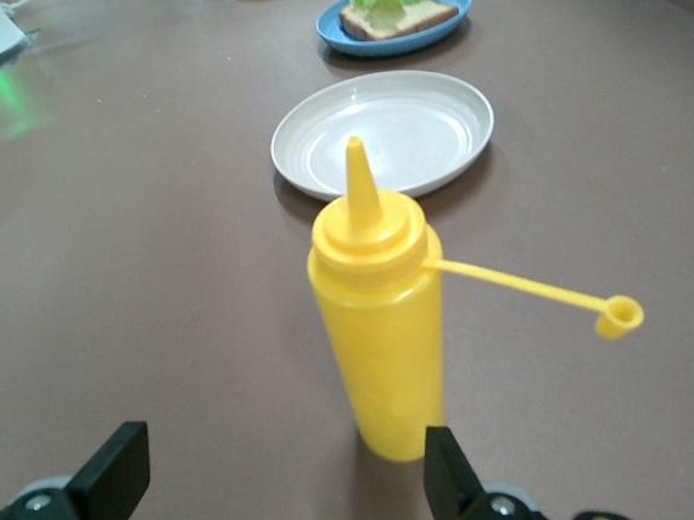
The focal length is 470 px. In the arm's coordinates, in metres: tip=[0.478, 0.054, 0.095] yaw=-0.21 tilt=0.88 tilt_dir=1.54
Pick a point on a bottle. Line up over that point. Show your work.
Bottle: pixel (376, 291)
Spot straight below the gripper: (343, 516)
Offset right in the image ≈ 0.038 m
Offset up in the image ≈ 0.028 m
Image right, in the arm's axes = (cos(yaw), sin(yaw)) = (cos(-0.21), sin(-0.21)) = (0.978, -0.208)
Image up, in the arm's axes = (-sin(yaw), cos(yaw)) = (0.208, 0.978)
Move = offset right * image right + offset up * image up = 0.038 * (0.978, -0.208) + 0.028 * (0.208, 0.978) = (0.043, 0.019) m
Goal = tip + move = (0.478, 0.054) + (0.043, 0.019) = (0.521, 0.073) m
Length of the move = sqrt(0.043^2 + 0.019^2) = 0.047 m
Lined up before moving (within 0.02 m)? 0.047 >= 0.02, so no
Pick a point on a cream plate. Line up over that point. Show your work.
Cream plate: pixel (423, 122)
Spot straight below the gripper: (343, 516)
Offset right in the image ≈ 0.093 m
Offset up in the image ≈ 0.334 m
Image right, in the arm's axes = (cos(yaw), sin(yaw)) = (cos(-0.21), sin(-0.21)) = (0.978, -0.208)
Image up, in the arm's axes = (-sin(yaw), cos(yaw)) = (0.208, 0.978)
Move = offset right * image right + offset up * image up = 0.093 * (0.978, -0.208) + 0.334 * (0.208, 0.978) = (0.160, 0.307) m
Goal = tip + move = (0.478, 0.054) + (0.160, 0.307) = (0.638, 0.361) m
Length of the move = sqrt(0.160^2 + 0.307^2) = 0.346 m
Lined up before moving (within 0.02 m)? 0.346 >= 0.02, so no
